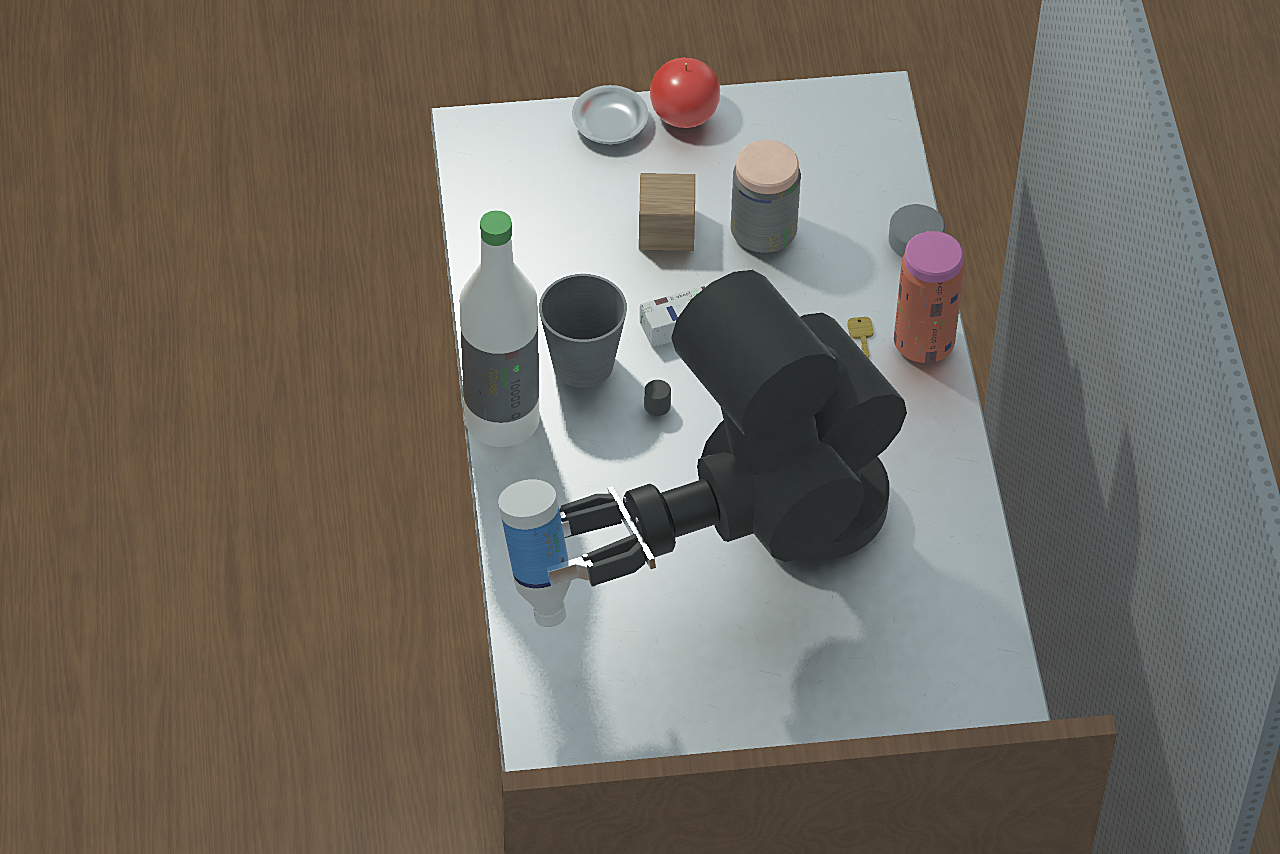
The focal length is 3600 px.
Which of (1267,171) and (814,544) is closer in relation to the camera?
(814,544)

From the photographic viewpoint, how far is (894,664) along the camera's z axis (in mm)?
3461

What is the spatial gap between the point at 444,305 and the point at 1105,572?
4.506 ft

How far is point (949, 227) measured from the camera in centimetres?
500.8

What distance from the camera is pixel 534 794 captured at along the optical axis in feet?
10.299

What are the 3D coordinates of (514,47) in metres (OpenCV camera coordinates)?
(-0.181, -0.549, 5.208)

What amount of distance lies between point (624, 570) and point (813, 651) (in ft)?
0.805

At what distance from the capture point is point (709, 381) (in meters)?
3.292

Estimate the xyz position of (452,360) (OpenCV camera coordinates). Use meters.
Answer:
(-0.253, -0.090, 4.855)

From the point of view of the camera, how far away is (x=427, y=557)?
15.276ft

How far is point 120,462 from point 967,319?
115.8 cm

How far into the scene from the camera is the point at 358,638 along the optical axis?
180.24 inches

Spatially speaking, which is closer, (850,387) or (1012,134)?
(850,387)

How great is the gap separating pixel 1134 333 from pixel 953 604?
0.331 meters

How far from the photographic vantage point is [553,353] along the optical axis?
3.629 meters

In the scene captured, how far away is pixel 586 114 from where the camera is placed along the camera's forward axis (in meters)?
3.882

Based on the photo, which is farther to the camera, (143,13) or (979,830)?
(143,13)
